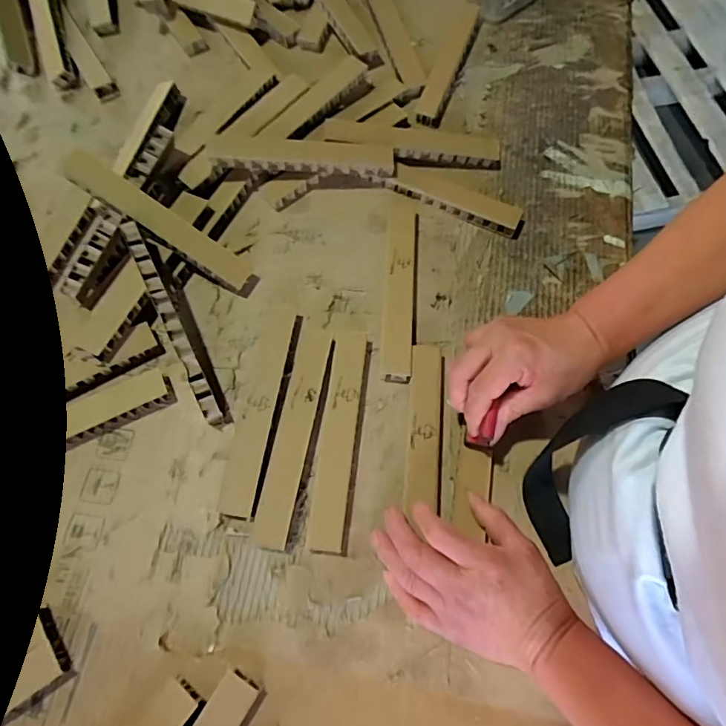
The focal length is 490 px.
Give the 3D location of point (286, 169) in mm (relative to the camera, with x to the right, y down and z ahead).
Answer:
(-82, -208, 528)

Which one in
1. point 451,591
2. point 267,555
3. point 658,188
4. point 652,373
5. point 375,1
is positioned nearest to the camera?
point 652,373

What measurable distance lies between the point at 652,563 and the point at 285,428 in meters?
0.293

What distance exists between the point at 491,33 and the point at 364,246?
361mm

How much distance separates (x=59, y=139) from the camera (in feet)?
1.869

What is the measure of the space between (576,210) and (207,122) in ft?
1.439

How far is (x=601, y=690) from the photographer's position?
31.0cm

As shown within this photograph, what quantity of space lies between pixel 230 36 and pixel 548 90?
0.400m

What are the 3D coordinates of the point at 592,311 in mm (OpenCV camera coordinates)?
(186, -42, 397)

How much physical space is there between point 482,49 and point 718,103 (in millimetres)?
1175

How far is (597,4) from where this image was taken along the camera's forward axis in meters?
0.662

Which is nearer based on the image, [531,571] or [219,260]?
[531,571]

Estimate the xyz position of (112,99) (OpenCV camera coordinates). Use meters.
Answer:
(-0.302, -0.318, 0.592)

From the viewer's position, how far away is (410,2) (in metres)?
0.644

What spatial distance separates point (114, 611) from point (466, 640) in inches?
11.15

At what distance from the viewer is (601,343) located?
38.6 centimetres

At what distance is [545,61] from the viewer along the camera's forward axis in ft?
2.057

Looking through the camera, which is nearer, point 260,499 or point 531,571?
point 531,571

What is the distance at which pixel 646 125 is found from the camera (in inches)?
51.97

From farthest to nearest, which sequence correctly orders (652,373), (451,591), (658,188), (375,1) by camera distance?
(658,188), (375,1), (451,591), (652,373)

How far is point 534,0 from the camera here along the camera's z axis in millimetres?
657

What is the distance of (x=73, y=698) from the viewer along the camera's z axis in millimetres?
380
